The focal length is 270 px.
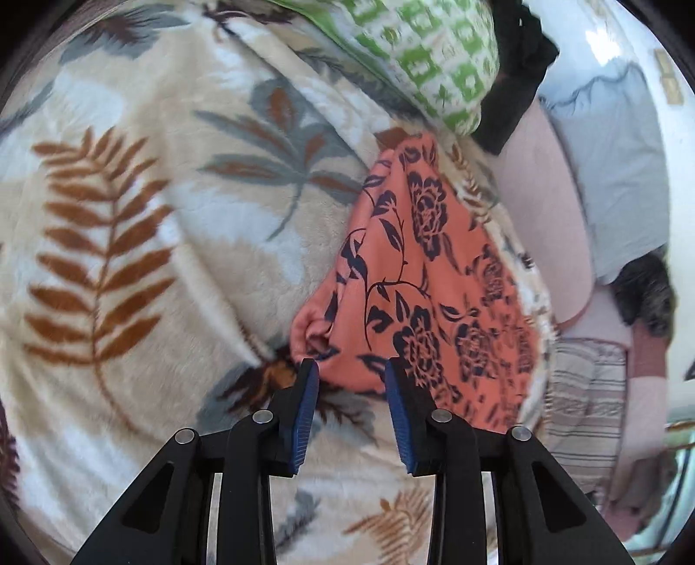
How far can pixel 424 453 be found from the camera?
66 mm

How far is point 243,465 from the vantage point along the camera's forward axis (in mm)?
56

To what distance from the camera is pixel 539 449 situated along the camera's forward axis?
0.178ft

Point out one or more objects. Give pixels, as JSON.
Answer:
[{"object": "cream leaf-patterned blanket", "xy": [152, 226]}, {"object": "black garment", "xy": [516, 73]}]

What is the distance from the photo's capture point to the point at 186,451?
57 mm

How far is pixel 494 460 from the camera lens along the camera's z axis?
0.203 feet

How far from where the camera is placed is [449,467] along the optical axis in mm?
56

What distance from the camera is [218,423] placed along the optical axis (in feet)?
0.55

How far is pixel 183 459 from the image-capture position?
0.177ft
